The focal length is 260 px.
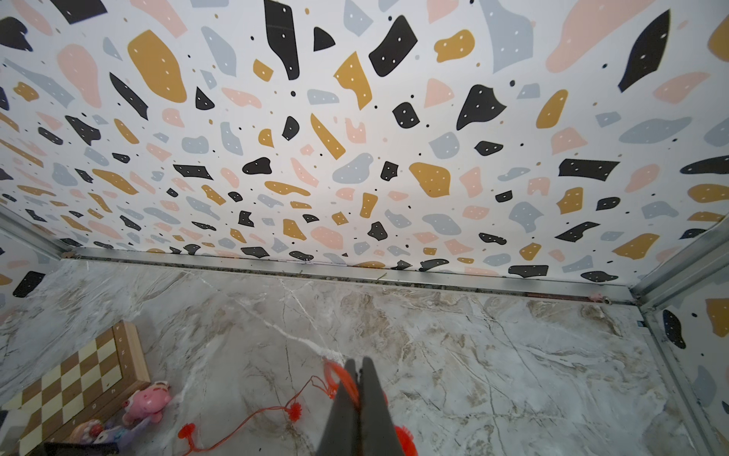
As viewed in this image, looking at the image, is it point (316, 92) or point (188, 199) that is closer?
point (316, 92)

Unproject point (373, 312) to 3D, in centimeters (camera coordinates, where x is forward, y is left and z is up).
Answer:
(41.8, -2.3, -13.0)

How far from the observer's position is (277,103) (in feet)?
0.917

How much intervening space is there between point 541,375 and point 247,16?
503 mm

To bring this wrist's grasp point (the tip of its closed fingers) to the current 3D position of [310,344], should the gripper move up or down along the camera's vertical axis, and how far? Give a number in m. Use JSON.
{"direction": "down", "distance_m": 0.121}

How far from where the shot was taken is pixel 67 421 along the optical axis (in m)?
0.351

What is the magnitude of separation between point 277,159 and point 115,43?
184 mm

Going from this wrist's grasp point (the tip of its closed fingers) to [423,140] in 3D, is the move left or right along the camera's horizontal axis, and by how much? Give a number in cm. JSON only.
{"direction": "right", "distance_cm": 7.1}

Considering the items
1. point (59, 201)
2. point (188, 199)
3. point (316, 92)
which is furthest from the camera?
point (59, 201)

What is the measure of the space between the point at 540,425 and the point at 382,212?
0.313m

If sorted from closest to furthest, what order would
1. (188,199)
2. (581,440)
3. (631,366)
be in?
(581,440) → (631,366) → (188,199)

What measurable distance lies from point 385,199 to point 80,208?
0.598 metres

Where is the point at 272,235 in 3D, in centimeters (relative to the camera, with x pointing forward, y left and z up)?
(47.1, 16.0, -1.4)

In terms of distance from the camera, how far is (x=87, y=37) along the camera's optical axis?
0.257 metres

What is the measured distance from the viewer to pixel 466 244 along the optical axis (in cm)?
40.2

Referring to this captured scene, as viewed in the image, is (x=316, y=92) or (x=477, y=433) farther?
(x=477, y=433)

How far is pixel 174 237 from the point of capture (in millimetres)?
530

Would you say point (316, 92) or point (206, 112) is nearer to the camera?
point (316, 92)

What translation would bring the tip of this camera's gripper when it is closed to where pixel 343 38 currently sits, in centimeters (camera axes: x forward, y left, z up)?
(13.0, 1.4, 20.5)

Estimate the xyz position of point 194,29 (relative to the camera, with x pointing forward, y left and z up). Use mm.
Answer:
(238, 154, 171)

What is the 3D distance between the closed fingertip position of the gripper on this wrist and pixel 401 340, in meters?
0.317

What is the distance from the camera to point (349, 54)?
0.766 feet

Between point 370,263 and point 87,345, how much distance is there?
47.9 cm

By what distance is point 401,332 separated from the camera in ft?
1.290

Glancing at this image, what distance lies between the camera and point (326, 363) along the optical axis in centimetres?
38.1

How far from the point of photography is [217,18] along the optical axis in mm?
228

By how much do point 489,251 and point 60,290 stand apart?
2.786ft
